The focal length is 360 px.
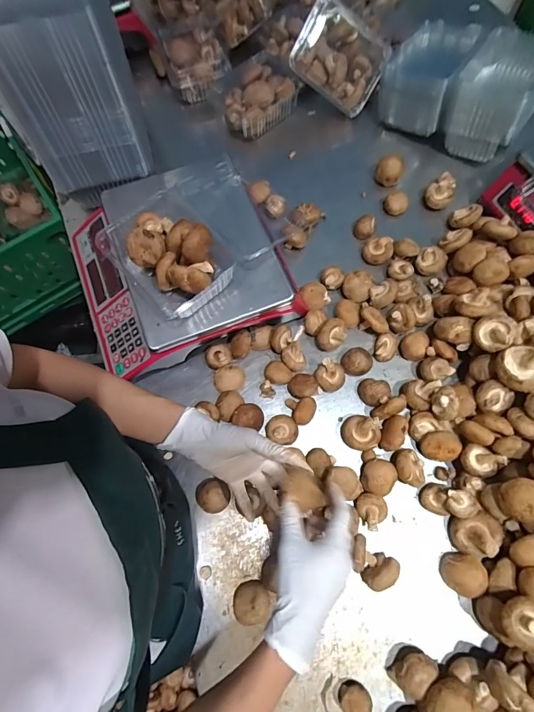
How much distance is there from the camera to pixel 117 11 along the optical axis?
2.434 feet

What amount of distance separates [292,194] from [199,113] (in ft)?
0.94

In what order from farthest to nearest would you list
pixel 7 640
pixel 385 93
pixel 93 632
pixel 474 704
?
pixel 385 93 → pixel 474 704 → pixel 93 632 → pixel 7 640

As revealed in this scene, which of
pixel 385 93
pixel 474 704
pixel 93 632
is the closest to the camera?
pixel 93 632

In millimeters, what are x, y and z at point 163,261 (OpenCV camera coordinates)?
(-139, -127, 483)

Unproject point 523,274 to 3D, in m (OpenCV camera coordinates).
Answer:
(0.414, -0.132, 0.579)

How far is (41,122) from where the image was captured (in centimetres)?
54.5

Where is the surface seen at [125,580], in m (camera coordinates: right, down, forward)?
(-0.103, 0.163, 0.260)

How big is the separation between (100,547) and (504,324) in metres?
0.54

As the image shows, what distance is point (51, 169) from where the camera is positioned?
611 mm

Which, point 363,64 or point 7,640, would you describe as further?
point 363,64

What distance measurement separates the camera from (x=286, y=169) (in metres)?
0.74

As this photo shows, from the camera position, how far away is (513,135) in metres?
0.63

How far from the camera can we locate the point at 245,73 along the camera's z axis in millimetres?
721

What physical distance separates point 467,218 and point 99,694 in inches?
30.24

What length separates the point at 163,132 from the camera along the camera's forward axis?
83.1 centimetres

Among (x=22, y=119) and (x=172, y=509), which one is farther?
(x=22, y=119)

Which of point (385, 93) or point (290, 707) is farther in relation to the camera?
point (385, 93)

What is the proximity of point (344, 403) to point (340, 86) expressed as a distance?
0.66 metres

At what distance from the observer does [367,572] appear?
47.3 cm

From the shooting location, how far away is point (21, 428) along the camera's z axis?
0.25m

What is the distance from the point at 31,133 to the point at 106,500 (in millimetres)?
593

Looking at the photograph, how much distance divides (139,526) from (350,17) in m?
0.91
